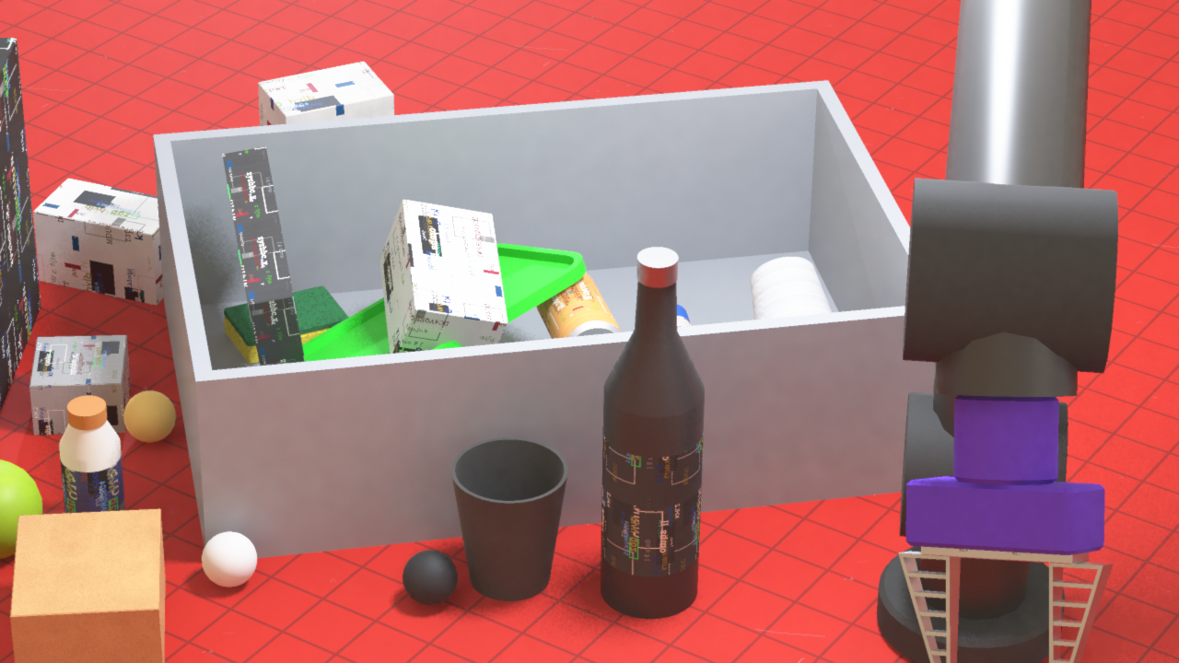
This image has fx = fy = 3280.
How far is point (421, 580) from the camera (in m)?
2.509
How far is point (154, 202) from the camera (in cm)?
291.9
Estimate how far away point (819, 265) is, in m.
2.963
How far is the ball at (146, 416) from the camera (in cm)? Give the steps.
Actual size ≈ 4.2 cm
Endpoints: (123, 416), (175, 416)
Size in the image = 175 - 123 = 52 px
Depth = focal length × actual size / size in the image = 3280 × 4.2 / 52 = 264.9 cm
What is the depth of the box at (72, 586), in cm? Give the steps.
Actual size ≈ 11.2 cm
Endpoints: (13, 586), (164, 586)
Size in the image = 164 - 13 = 151 px
Depth = focal length × actual size / size in the image = 3280 × 11.2 / 151 = 243.3 cm
